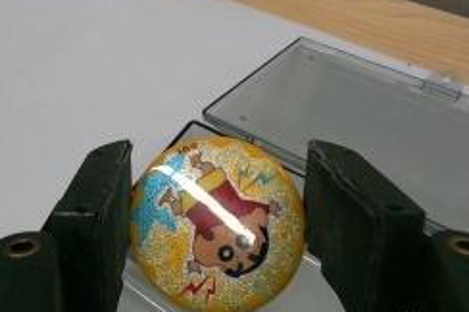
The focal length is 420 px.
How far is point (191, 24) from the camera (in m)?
0.313
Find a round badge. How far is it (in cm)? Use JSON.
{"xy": [216, 208], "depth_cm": 8.8}
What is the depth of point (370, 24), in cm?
32.8
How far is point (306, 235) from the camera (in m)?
0.092
